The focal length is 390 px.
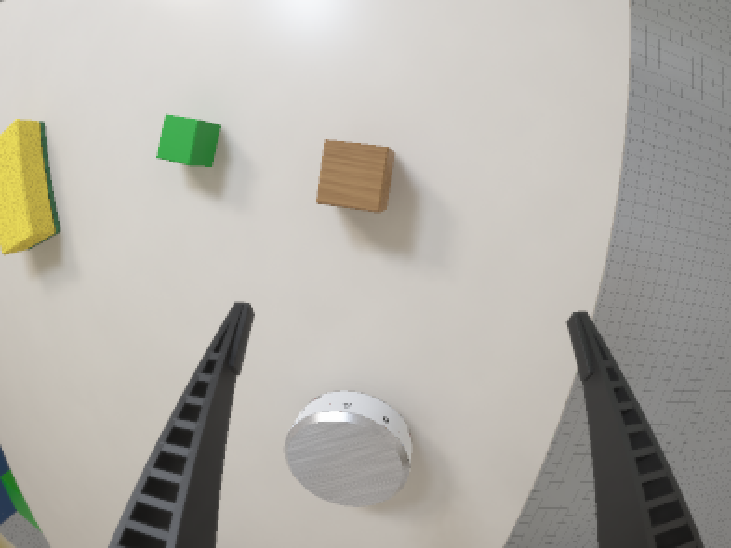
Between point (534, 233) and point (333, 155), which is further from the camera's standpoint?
point (534, 233)

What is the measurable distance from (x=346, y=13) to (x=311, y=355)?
0.735ft

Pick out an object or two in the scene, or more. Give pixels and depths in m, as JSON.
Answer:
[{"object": "cube", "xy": [356, 175], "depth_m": 0.195}, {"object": "block", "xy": [188, 142], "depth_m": 0.213}, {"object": "sponge", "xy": [23, 186], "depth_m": 0.242}, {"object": "can", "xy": [350, 448], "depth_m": 0.232}]

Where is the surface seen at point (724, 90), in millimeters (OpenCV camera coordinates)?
(1094, -548, 740)

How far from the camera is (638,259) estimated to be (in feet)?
3.01

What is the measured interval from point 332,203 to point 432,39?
11.7 centimetres

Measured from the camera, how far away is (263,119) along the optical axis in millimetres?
231

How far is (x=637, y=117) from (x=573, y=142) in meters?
0.95

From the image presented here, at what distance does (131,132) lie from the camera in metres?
0.25

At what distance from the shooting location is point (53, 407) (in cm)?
34.4

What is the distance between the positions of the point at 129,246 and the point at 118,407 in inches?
6.52

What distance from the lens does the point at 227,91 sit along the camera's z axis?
23.0cm

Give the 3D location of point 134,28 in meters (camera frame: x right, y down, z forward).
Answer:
(-0.188, -0.189, 0.231)

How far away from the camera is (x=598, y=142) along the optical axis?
0.20 m

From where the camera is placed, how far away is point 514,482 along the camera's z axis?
0.26m

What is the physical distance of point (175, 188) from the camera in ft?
0.83

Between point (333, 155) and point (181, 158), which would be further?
point (181, 158)
